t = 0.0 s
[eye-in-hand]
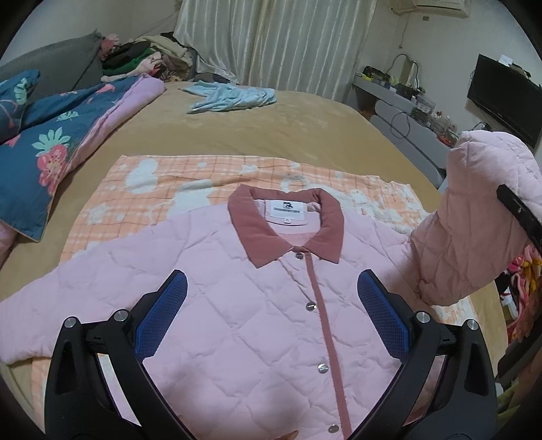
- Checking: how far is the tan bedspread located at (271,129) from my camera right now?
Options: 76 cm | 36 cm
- 76 cm
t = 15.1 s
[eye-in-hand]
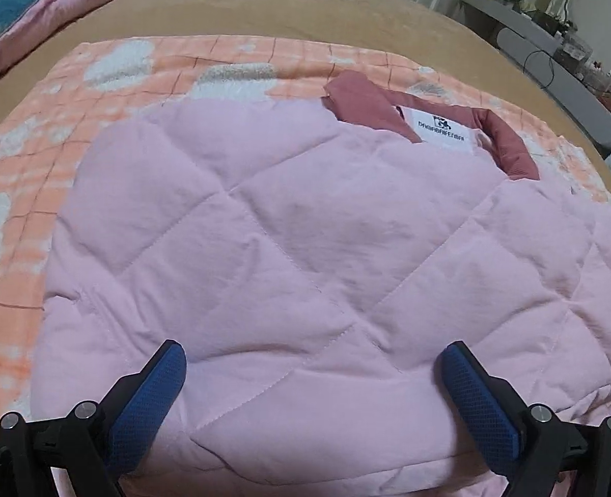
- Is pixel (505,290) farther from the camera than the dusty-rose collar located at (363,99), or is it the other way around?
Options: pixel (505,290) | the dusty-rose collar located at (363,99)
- the dusty-rose collar located at (363,99)
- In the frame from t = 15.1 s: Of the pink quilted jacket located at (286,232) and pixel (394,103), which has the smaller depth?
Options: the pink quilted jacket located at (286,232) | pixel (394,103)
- the pink quilted jacket located at (286,232)
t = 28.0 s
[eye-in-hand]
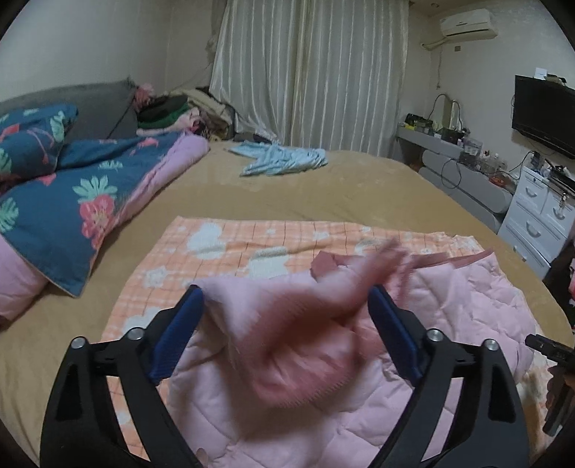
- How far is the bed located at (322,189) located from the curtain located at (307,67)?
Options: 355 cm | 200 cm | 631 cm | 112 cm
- 200 cm
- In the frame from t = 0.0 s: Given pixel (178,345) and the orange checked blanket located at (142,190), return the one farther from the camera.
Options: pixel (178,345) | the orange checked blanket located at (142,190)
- the orange checked blanket located at (142,190)
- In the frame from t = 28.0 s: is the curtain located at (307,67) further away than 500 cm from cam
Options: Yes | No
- No
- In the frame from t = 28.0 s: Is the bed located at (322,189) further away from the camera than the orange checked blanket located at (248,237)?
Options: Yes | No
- Yes
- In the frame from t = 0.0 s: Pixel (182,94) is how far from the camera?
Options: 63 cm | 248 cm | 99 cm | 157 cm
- 99 cm
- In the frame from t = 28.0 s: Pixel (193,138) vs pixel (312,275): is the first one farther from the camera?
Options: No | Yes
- Yes
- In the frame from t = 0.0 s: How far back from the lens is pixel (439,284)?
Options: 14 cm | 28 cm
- 28 cm
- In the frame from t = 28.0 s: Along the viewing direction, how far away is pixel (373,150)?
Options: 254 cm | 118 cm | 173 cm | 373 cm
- 254 cm
